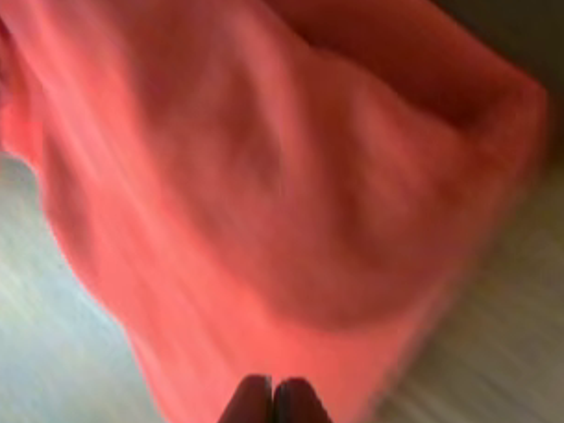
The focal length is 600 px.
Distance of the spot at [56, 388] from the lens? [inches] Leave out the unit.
11.5
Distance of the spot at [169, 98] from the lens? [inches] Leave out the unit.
5.2
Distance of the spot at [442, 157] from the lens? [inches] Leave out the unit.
4.6
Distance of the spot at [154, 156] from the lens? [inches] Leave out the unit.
5.3
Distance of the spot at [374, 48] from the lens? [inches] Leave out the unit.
5.0
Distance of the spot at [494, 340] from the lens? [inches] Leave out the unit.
5.2
